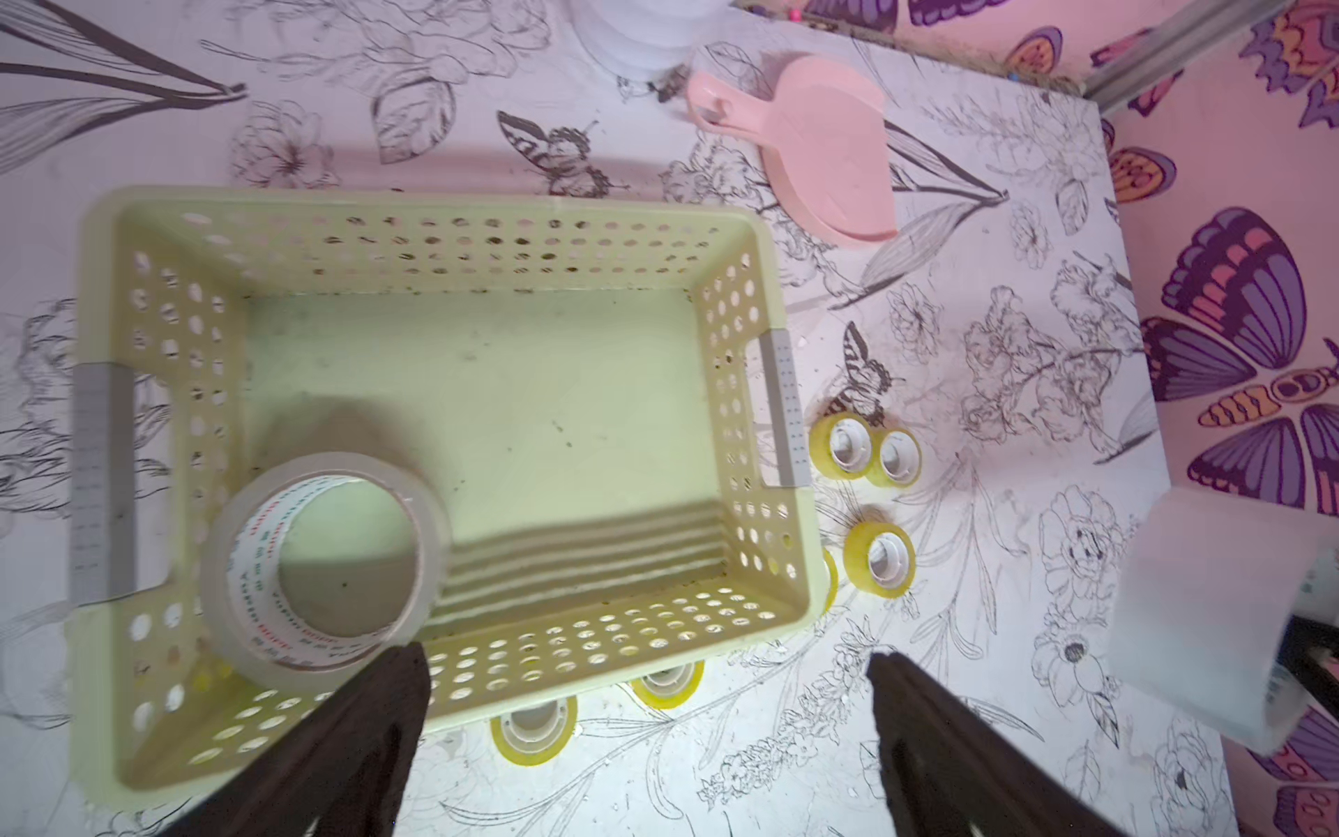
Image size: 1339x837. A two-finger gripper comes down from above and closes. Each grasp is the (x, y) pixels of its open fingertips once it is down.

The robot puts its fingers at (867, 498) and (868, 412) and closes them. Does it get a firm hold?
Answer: Yes

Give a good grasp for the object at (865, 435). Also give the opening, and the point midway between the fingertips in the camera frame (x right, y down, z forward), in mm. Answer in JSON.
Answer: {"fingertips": [[865, 492], [867, 412]], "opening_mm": 58, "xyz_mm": [166, 30, 356]}

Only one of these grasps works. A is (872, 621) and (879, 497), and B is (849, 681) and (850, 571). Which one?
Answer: A

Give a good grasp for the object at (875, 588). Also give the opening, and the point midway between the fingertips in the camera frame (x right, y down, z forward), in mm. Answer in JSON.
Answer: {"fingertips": [[874, 610], [879, 507]], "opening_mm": 69, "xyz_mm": [168, 101, 344]}

